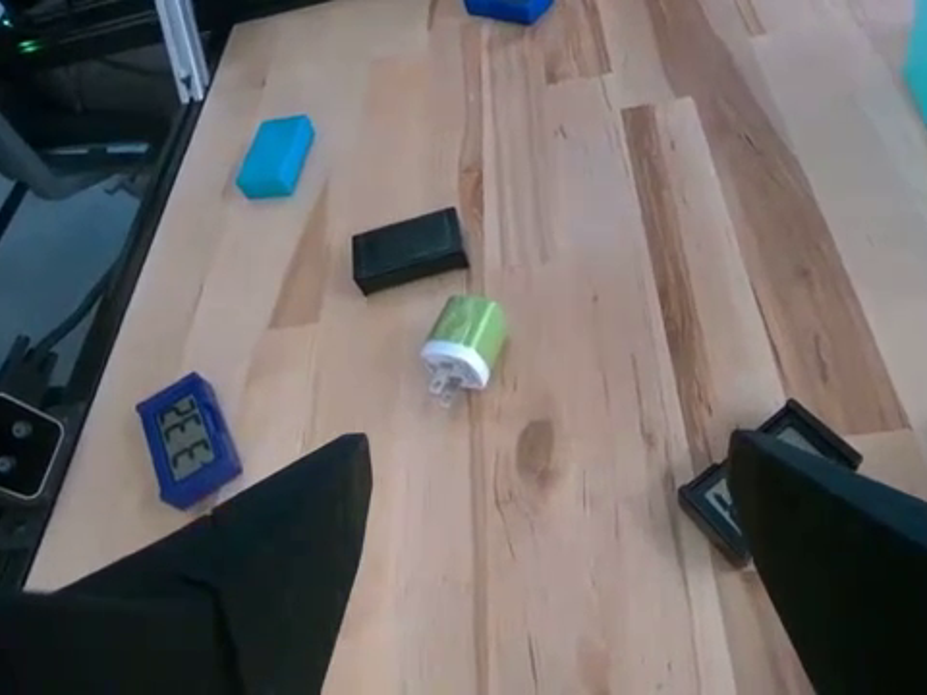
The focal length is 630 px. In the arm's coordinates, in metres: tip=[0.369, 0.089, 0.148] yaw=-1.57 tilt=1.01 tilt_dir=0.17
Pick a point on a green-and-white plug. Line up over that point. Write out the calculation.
Green-and-white plug: at (460, 346)
Where the gripper would land: (637, 635)
Error right in the picture ≈ -0.061 m
Error up in the picture ≈ 0.117 m
Picture right, in the arm's axes = (cos(yaw), sin(yaw)) = (cos(-1.57), sin(-1.57)) = (0.001, -1.000)
Picture up, in the arm's axes = (-sin(yaw), cos(yaw)) = (1.000, 0.001)
Move = error right × picture right + error up × picture up = -0.061 × (0.001, -1.000) + 0.117 × (1.000, 0.001) = (0.117, 0.061) m
Target = tip + move = (0.369, 0.089) + (0.117, 0.061) = (0.486, 0.150) m
Length of the move = √(0.117² + 0.061²) = 0.132 m
Lined up before moving (within 0.02 m)? 0.132 ≥ 0.02, so no
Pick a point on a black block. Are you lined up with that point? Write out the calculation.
Black block: at (408, 250)
Where the gripper would land: (637, 635)
Error right in the picture ≈ -0.097 m
Error up in the picture ≈ 0.195 m
Picture right, in the arm's axes = (cos(yaw), sin(yaw)) = (cos(-1.57), sin(-1.57)) = (0.001, -1.000)
Picture up, in the arm's axes = (-sin(yaw), cos(yaw)) = (1.000, 0.001)
Move = error right × picture right + error up × picture up = -0.097 × (0.001, -1.000) + 0.195 × (1.000, 0.001) = (0.195, 0.097) m
Target = tip + move = (0.369, 0.089) + (0.195, 0.097) = (0.564, 0.186) m
Length of the move = √(0.195² + 0.097²) = 0.218 m
Lined up (within 0.02 m)? 0.218 ≥ 0.02, so no
